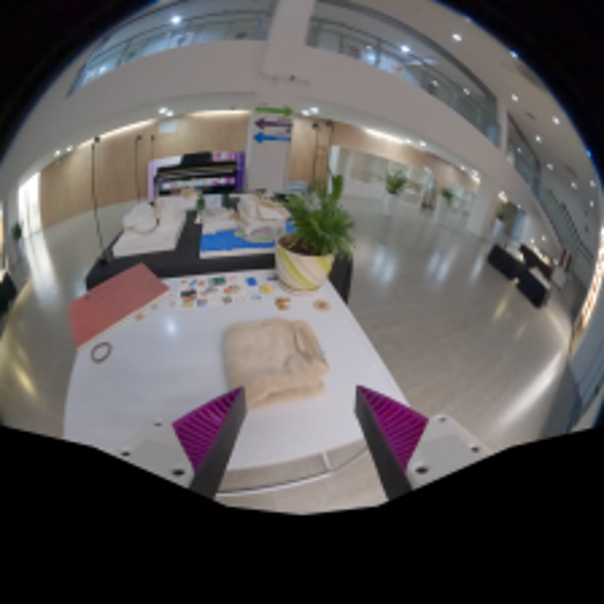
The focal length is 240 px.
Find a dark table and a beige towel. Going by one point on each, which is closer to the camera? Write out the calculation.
Dark table: pixel (168, 265), depth ≈ 81.9 cm
Beige towel: pixel (273, 362), depth ≈ 47.3 cm
Compare the depths: 47.3 < 81.9
Closer: beige towel
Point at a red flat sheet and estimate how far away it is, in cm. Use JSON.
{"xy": [114, 308], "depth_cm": 54.2}
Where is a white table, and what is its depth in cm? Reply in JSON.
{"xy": [136, 378], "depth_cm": 40.7}
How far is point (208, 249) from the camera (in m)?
0.89
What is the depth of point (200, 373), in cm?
46.2
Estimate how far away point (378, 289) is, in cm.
241.5
